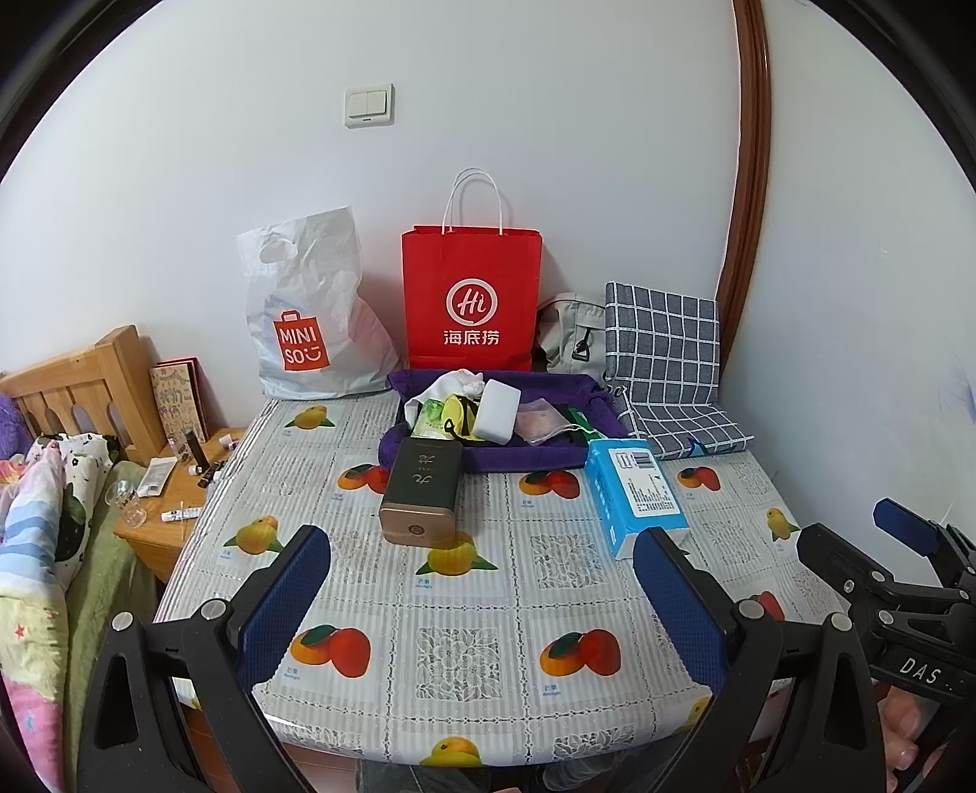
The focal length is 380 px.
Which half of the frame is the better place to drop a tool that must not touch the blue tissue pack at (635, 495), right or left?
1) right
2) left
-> 2)
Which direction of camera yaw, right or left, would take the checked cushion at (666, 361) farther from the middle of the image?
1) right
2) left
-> 2)
